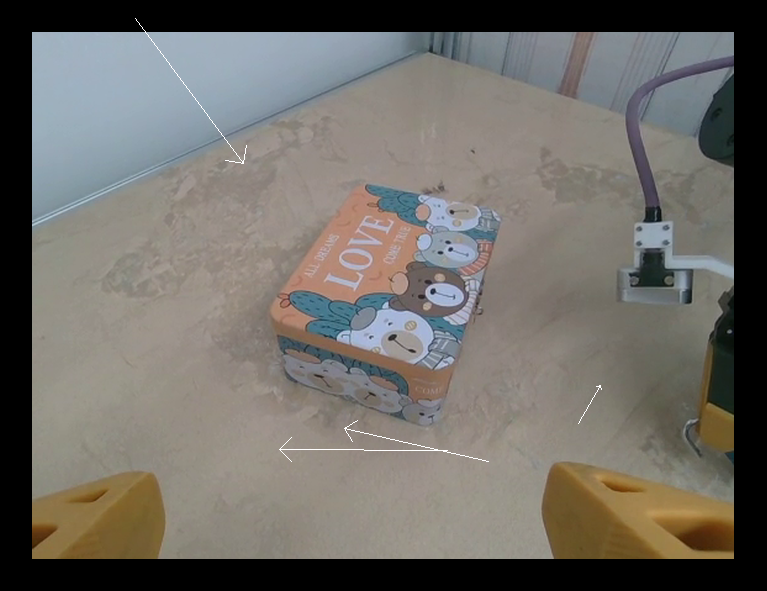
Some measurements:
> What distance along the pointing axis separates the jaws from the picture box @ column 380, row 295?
24.1cm
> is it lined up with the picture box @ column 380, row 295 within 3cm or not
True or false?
false
